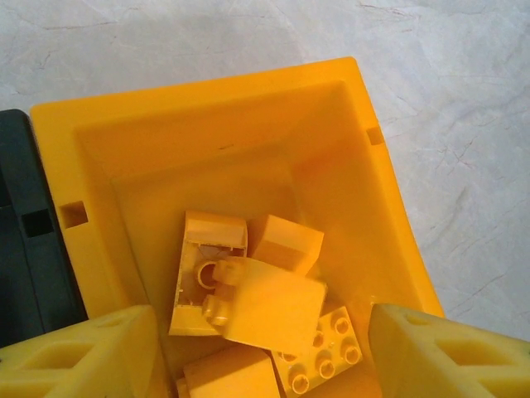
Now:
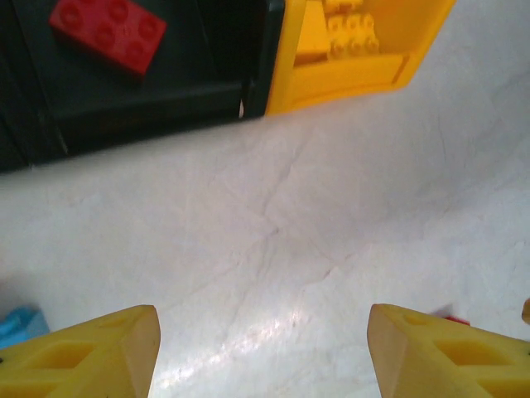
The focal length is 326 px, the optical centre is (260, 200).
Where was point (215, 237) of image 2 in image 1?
out of view
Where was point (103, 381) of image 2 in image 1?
on the gripper
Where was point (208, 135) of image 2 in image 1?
out of view
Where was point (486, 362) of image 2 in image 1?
on the gripper
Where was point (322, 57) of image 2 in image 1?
out of view
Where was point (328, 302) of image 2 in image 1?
out of view
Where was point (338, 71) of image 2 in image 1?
out of view
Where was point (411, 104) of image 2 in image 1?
hidden
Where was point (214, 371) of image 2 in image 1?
out of view
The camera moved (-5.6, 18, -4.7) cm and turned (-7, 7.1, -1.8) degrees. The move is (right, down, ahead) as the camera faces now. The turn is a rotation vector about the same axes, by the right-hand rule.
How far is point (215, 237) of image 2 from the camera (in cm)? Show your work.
Match in image 1: out of view, so can't triangulate
Estimated depth: about 21.1 cm
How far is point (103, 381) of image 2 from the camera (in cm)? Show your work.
Match in image 1: it moves with the camera, so can't triangulate
Estimated depth: about 6.3 cm
